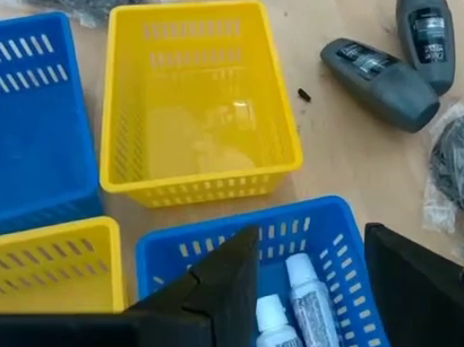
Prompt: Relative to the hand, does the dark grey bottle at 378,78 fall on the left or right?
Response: Right.

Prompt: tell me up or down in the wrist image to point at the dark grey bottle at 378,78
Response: Up.

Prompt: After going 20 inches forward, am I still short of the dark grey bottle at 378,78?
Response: No.

